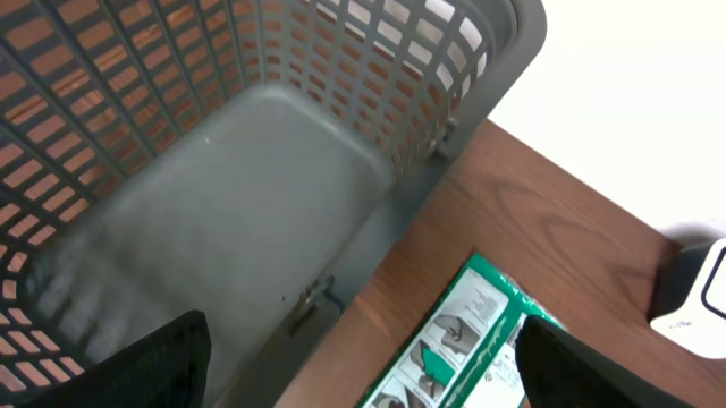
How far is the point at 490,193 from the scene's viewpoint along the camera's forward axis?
51.0 cm

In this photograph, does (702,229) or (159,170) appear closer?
(159,170)

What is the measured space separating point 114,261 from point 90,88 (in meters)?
0.186

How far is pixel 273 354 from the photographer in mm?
156

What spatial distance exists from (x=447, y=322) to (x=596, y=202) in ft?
0.995

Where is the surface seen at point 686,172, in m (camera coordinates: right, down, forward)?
(0.394, -0.039, 0.448)

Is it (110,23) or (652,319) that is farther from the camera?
(652,319)

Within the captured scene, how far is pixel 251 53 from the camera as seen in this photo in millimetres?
446

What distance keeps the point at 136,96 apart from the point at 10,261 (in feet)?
0.653

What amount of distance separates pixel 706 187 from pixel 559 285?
21.1 cm

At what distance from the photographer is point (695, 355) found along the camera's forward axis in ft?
1.505

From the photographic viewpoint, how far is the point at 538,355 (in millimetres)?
84

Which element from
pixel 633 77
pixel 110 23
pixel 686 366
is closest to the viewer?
pixel 110 23

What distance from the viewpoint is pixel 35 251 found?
0.370m

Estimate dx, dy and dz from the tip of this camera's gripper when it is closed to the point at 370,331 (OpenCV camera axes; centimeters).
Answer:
(0.5, 10.7, 31.4)

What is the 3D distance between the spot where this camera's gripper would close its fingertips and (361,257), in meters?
0.084

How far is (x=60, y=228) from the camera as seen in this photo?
14.84 inches

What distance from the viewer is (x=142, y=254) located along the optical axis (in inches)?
15.71

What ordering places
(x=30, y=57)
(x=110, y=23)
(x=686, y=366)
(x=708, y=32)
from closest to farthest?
1. (x=30, y=57)
2. (x=110, y=23)
3. (x=708, y=32)
4. (x=686, y=366)

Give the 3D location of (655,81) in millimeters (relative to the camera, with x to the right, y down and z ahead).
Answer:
(314, -135, 396)

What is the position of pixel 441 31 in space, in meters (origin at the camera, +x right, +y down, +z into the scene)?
(0.062, -0.143, 0.301)

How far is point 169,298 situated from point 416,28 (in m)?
0.363

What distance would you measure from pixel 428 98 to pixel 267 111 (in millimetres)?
239

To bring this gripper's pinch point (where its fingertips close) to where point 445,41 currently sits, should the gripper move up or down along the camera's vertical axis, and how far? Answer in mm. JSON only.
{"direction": "up", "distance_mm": 168}

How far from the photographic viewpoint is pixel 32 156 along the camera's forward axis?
0.296 metres

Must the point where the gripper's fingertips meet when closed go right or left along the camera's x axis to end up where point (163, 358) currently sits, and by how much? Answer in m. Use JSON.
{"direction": "left", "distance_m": 0.040}

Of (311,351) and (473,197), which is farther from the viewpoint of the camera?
(473,197)
